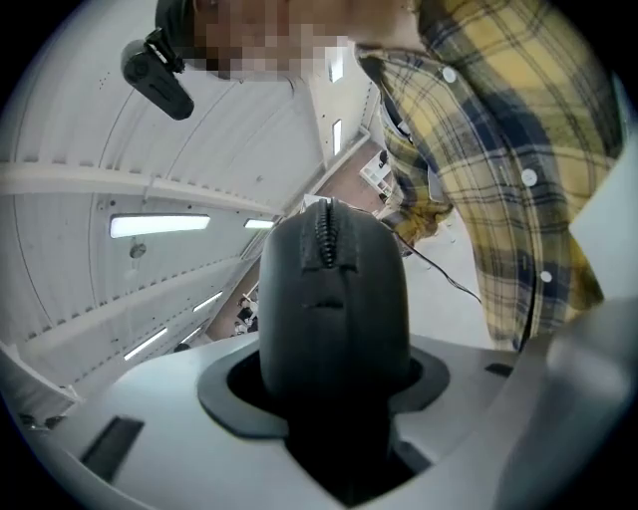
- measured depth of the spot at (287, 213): 4.74 m
